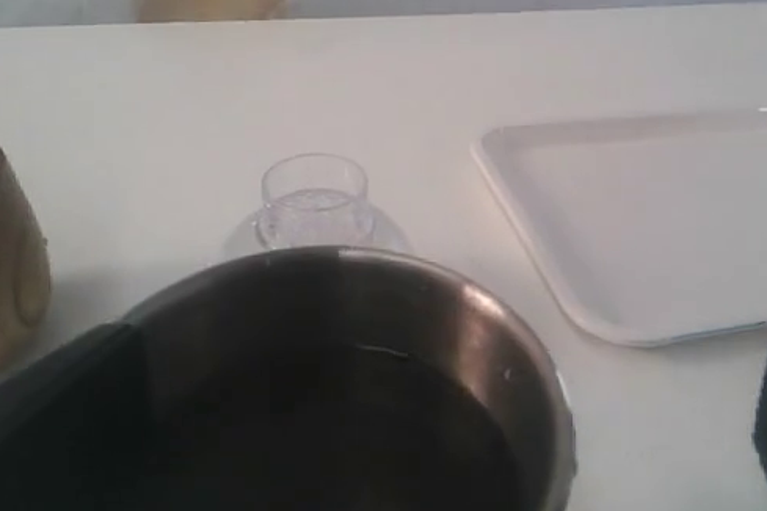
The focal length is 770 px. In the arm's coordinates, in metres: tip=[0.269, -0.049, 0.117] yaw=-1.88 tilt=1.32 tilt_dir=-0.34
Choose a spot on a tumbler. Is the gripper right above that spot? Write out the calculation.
Tumbler: at (316, 201)
Spot straight below the gripper: below the picture
Gap right in the picture ≈ -0.041 m
Gap up in the picture ≈ 0.151 m
Picture right, in the arm's axes = (cos(yaw), sin(yaw)) = (cos(-1.88), sin(-1.88)) = (-0.304, -0.953)
Picture up, in the arm's axes = (-sin(yaw), cos(yaw)) = (0.953, -0.304)
Move = gap right × picture right + gap up × picture up = -0.041 × (-0.304, -0.953) + 0.151 × (0.953, -0.304) = (0.156, -0.007) m
New position = tip + move = (0.269, -0.049) + (0.156, -0.007) = (0.425, -0.056) m
Length of the move = √(0.156² + (-0.007)²) = 0.156 m
Lined up (within 0.02 m)? 0.156 ≥ 0.02, so no
